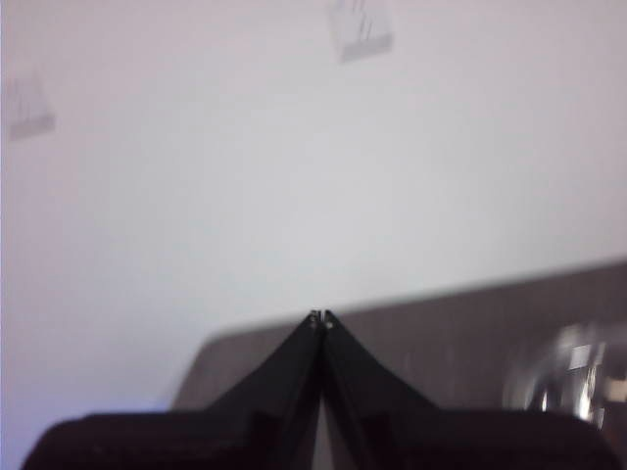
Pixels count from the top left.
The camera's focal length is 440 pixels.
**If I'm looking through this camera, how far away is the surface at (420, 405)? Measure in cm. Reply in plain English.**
The z-distance from the camera to the surface at (420, 405) is 8.0 cm.

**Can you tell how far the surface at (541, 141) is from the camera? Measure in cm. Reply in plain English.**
Relative to the camera, the surface at (541, 141) sits at a depth of 74.6 cm.

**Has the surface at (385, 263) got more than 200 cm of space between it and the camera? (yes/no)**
no

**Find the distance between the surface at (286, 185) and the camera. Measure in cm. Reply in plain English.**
In this image, the depth of the surface at (286, 185) is roughly 76.3 cm.

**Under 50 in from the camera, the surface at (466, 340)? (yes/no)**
yes

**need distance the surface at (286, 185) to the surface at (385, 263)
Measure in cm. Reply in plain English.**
Going straight from the surface at (286, 185) to the surface at (385, 263) covers 23.6 cm.

